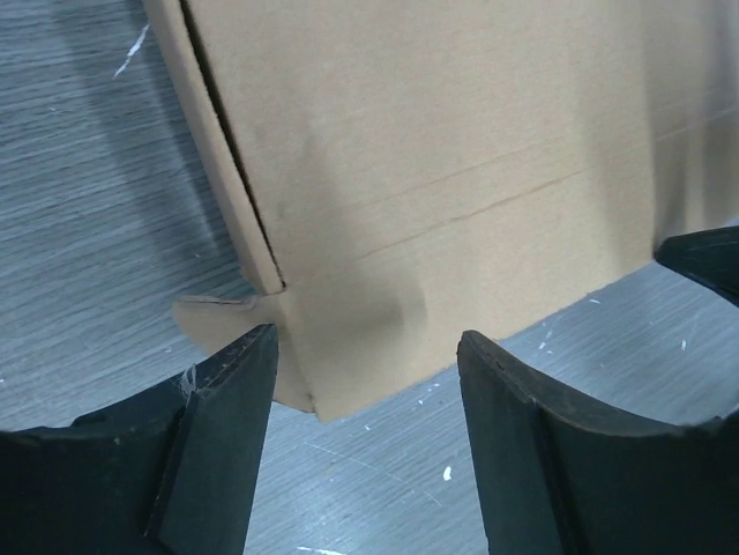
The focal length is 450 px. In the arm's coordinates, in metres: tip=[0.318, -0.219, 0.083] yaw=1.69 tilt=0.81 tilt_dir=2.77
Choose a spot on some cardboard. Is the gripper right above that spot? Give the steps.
Cardboard: at (432, 170)
Going straight down, the gripper lands at: (351, 324)
Error right in the image ≈ 0.030 m
Error up in the image ≈ 0.053 m
Image right, in the arm's axes = (cos(yaw), sin(yaw)) = (cos(1.69), sin(1.69)) = (-0.119, 0.993)
Image up, in the arm's axes = (-sin(yaw), cos(yaw)) = (-0.993, -0.119)
Move = error right × image right + error up × image up = 0.030 × (-0.119, 0.993) + 0.053 × (-0.993, -0.119) = (-0.056, 0.023) m
Target = tip + move = (0.318, -0.219) + (-0.056, 0.023) = (0.262, -0.196) m
Length of the move = √((-0.056)² + 0.023²) = 0.061 m
Lined up (within 0.02 m)? 0.061 ≥ 0.02, so no
